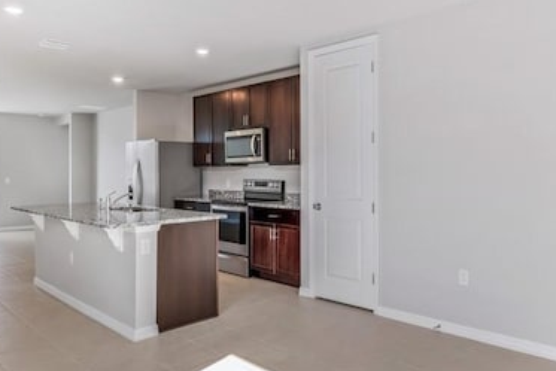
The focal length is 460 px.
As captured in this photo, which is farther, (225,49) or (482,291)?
(225,49)

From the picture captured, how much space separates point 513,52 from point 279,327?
2.76 metres

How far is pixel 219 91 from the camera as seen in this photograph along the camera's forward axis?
21.6 ft

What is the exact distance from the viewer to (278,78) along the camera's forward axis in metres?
5.72

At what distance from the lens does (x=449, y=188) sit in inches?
141

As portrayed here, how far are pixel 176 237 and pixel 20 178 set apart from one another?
7846mm

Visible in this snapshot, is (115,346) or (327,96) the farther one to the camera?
(327,96)

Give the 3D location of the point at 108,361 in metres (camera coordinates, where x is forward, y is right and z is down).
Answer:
(3.14, -1.14, 1.18)

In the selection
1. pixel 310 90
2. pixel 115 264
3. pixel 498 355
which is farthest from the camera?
pixel 310 90

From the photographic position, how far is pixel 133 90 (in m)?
7.04

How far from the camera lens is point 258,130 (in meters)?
5.72

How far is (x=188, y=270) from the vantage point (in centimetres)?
393

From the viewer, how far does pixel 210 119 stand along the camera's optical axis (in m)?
6.71

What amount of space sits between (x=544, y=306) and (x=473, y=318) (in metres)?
0.53

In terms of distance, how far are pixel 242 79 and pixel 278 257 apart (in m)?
2.57

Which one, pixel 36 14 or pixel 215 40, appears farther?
pixel 215 40

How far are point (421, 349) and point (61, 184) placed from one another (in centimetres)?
957

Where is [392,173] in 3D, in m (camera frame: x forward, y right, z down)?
(3.94, 1.00, -0.11)

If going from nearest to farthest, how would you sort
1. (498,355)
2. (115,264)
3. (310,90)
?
(498,355) < (115,264) < (310,90)

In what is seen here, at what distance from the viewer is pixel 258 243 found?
547 cm

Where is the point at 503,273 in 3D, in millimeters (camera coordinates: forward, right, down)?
(3315, 1638, 635)

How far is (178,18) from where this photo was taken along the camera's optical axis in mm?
3753

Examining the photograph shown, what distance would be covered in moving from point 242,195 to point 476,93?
3.84 meters
